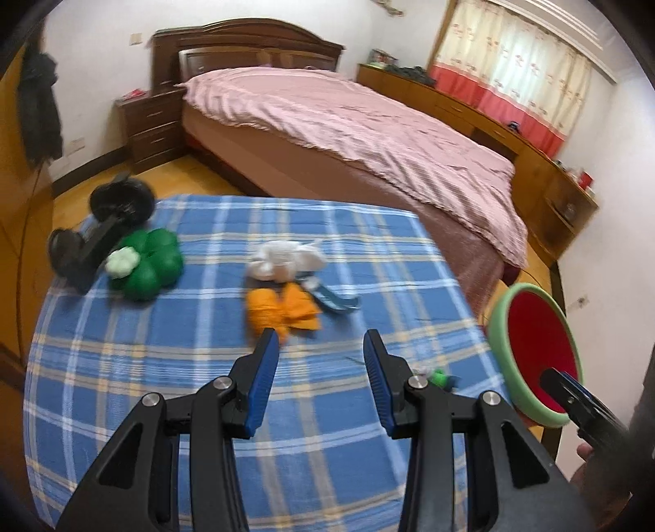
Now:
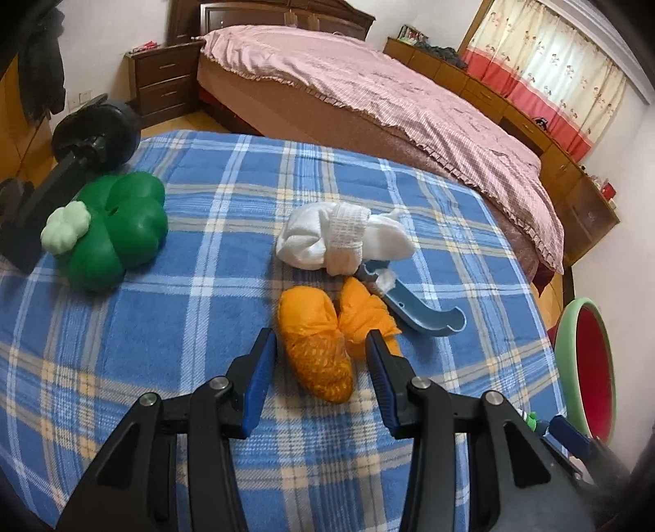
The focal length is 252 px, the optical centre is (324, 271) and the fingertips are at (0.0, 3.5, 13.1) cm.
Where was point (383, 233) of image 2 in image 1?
[305, 255]
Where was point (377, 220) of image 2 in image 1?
[302, 248]
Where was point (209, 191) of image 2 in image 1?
[206, 239]
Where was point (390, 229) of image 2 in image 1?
[309, 253]
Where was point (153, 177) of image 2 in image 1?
[169, 231]
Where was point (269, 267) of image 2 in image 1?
[244, 281]
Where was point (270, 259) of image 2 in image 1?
[243, 276]
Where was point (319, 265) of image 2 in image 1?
[269, 277]
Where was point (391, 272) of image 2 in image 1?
[316, 278]
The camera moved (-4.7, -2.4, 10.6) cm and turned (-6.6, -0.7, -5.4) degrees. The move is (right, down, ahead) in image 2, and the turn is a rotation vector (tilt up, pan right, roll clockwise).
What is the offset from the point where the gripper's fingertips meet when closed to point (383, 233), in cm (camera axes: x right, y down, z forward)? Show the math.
Same point in image 1: (305, 255)
Lens distortion: small
Without the rotation = (305, 255) rotated by (6.6, 0.7, 5.4) degrees = (311, 224)
Parallax in x = 311 - 383 = -72 px
Pixels from centre = 311 - 324 = -13 px
Depth = (focal length * move right - pixels from centre * move ahead) / parallax = (252 * (-4.7) - (-13) * 10.6) / (-72) = (-1184.4 - (-137.8)) / (-72) = -1046.6 / (-72) = 14.5 cm
Right of the camera = (x - centre x) * depth / focal length = (383 - 324) * 14.5 / 252 = 3.4 cm
Down from the camera = (y - centre y) * depth / focal length = (233 - 271) * 14.5 / 252 = -2.2 cm
From the fingertips = (right, down, depth) - fingertips = (3.4, -2.2, 14.5) - (0.0, 3.5, 13.1) = (3.4, -5.7, 1.4) cm
Would the fingertips close on that exact spot? no
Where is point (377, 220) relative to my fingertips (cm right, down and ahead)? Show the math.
Same point in image 1: (302, 248)
Lens distortion: small
Without the rotation = (302, 248) rotated by (6.6, 0.7, 5.4) degrees = (308, 216)
Parallax in x = 308 - 377 = -69 px
Pixels from centre = 308 - 324 = -16 px
Depth = (focal length * move right - pixels from centre * move ahead) / parallax = (252 * (-4.7) - (-16) * 10.6) / (-69) = (-1184.4 - (-169.6)) / (-69) = -1014.8 / (-69) = 14.7 cm
Right of the camera = (x - centre x) * depth / focal length = (377 - 324) * 14.7 / 252 = 3.1 cm
Down from the camera = (y - centre y) * depth / focal length = (220 - 271) * 14.7 / 252 = -3.0 cm
From the fingertips = (right, down, depth) - fingertips = (3.1, -3.0, 14.7) - (0.0, 3.5, 13.1) = (3.1, -6.5, 1.6) cm
Would the fingertips close on that exact spot? no
